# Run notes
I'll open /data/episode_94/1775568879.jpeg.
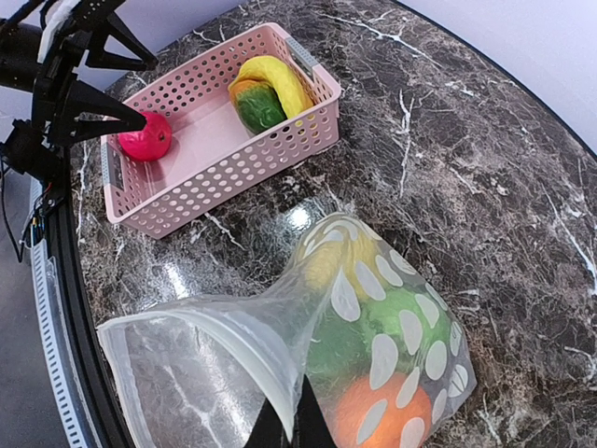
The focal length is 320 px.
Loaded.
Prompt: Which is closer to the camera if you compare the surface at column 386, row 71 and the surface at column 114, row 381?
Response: surface at column 114, row 381

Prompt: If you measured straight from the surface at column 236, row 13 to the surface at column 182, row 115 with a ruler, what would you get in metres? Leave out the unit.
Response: 0.32

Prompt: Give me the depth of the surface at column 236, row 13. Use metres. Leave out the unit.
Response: 0.59

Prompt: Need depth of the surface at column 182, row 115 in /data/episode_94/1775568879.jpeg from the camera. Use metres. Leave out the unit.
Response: 0.47

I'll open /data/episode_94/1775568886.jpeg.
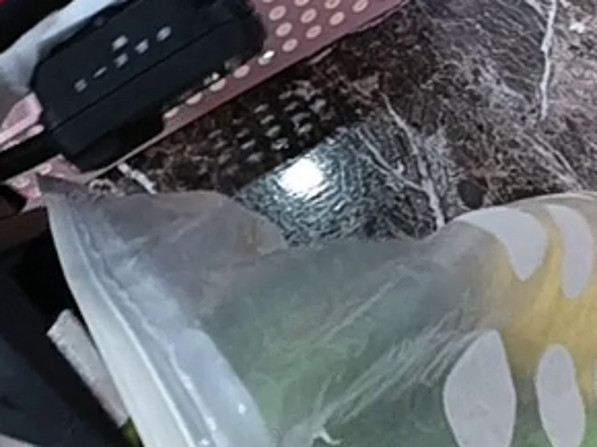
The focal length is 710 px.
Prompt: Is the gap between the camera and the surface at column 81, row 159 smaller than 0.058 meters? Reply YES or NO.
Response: NO

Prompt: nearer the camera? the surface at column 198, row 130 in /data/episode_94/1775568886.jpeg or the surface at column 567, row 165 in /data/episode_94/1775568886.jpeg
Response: surface at column 567, row 165 in /data/episode_94/1775568886.jpeg

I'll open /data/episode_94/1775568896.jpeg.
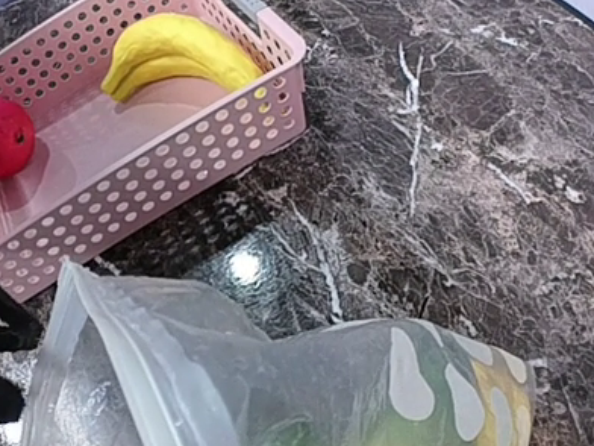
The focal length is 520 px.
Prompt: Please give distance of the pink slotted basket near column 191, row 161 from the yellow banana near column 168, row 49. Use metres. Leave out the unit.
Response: 0.11

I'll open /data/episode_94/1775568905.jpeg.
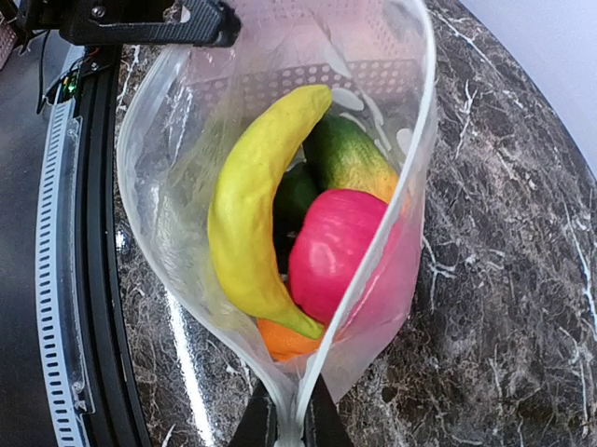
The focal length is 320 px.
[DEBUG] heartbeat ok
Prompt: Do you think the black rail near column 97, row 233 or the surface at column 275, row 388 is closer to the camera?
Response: surface at column 275, row 388

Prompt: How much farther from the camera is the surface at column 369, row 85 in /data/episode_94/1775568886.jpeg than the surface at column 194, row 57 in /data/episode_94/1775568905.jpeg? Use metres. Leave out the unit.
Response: 0.24

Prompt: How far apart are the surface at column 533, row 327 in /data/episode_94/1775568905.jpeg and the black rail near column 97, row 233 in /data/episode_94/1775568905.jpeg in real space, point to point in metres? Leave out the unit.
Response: 0.52

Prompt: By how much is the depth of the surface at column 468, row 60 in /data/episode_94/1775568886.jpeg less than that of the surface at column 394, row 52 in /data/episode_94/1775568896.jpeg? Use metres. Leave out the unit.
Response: 0.06

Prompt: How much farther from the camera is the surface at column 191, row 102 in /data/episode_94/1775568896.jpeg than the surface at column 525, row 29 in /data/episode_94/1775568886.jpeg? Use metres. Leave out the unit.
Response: 0.06

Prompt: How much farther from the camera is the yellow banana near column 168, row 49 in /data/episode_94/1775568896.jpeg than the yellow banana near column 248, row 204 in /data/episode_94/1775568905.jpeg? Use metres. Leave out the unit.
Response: 0.25

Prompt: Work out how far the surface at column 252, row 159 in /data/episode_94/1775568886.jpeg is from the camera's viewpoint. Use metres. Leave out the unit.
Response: 0.38

